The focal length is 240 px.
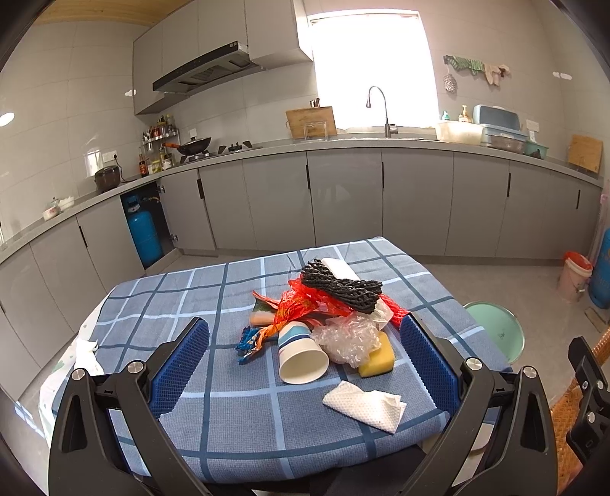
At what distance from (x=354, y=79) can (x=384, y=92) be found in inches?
9.85

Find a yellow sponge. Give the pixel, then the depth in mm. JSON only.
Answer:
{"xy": [378, 357], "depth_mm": 300}

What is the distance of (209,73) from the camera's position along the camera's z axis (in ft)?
4.866

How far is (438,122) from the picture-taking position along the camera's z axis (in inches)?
43.70

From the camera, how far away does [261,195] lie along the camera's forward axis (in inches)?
58.22

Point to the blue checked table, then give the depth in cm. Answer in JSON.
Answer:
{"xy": [229, 427], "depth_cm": 24.2}

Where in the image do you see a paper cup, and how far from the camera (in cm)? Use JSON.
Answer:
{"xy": [301, 357], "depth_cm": 29.5}

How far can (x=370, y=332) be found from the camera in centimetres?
27.9

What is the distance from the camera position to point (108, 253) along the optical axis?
1214 mm

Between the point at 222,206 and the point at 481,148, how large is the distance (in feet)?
5.663

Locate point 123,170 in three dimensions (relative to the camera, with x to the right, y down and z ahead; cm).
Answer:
(-171.7, -76.7, 168.5)

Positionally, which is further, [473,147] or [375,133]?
[375,133]

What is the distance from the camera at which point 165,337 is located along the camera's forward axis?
1.336 feet

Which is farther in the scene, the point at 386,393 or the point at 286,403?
the point at 286,403

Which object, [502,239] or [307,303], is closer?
[307,303]

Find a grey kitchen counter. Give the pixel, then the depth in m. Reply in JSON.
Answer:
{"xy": [343, 143], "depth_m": 1.185}

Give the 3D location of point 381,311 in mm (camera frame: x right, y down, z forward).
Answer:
(122, 94, 340)

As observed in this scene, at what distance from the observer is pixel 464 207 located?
1.137 meters

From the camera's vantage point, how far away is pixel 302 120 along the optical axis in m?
1.576

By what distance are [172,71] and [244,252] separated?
1631mm

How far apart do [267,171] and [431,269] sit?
119.8 cm

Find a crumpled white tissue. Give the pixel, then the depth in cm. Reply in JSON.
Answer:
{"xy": [366, 406], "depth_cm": 24.2}
